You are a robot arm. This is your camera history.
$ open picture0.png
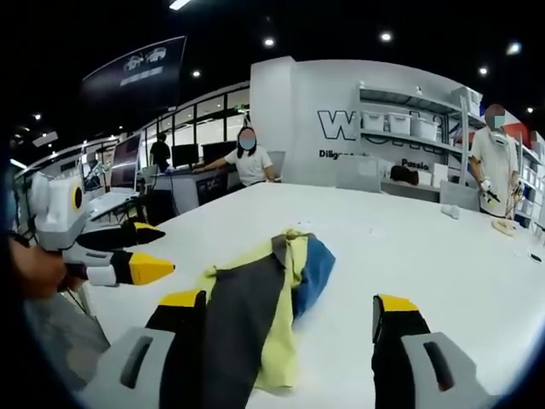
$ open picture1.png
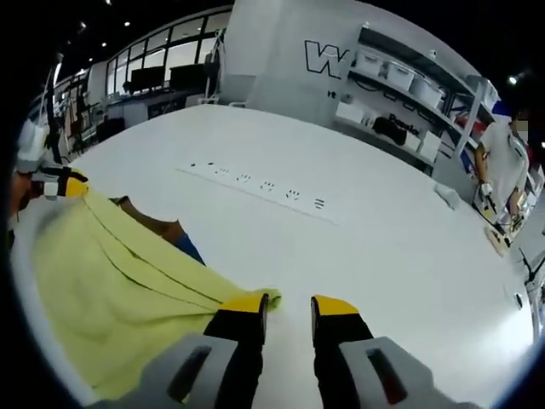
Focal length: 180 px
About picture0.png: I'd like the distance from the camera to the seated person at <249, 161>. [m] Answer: 2.06 m
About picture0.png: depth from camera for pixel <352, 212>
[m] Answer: 0.68 m
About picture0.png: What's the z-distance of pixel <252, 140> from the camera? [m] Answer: 1.98 m
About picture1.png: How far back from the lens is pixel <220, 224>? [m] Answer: 0.20 m
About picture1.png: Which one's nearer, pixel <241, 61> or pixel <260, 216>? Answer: Pixel <260, 216>
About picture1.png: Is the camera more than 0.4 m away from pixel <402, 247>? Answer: No
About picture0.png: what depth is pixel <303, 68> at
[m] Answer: 2.18 m
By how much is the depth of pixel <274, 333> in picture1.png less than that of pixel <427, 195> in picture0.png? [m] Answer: 1.84 m
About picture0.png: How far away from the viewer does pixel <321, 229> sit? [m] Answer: 0.54 m
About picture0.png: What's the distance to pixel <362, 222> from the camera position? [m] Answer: 0.58 m
